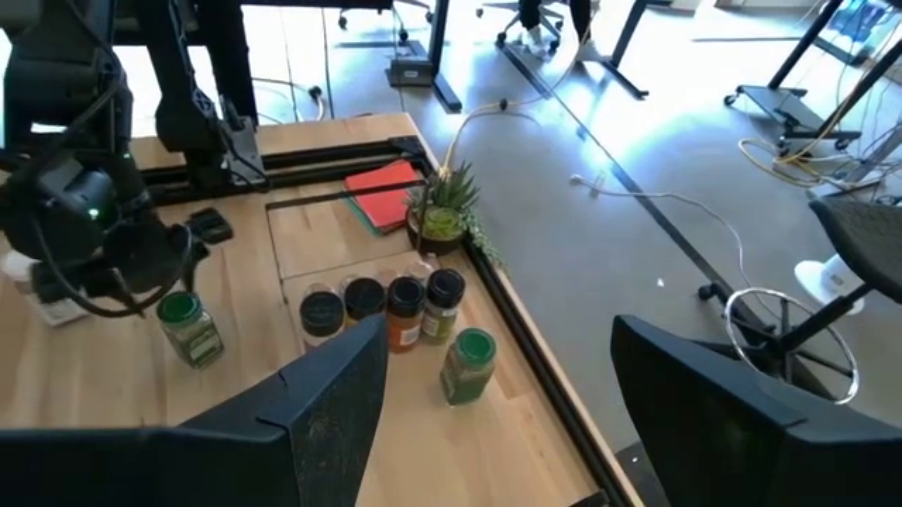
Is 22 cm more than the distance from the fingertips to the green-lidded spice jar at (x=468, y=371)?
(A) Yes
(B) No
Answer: B
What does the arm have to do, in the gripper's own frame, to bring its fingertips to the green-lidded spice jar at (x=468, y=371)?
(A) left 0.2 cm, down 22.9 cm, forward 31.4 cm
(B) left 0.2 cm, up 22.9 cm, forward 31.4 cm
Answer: A
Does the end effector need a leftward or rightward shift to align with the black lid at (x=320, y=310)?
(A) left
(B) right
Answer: A
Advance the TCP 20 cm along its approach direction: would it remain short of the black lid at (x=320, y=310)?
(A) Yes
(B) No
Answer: A
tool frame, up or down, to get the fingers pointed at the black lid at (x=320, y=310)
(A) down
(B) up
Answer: A
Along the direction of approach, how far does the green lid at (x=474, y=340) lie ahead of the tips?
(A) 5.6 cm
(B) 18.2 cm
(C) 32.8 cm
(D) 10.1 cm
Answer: C
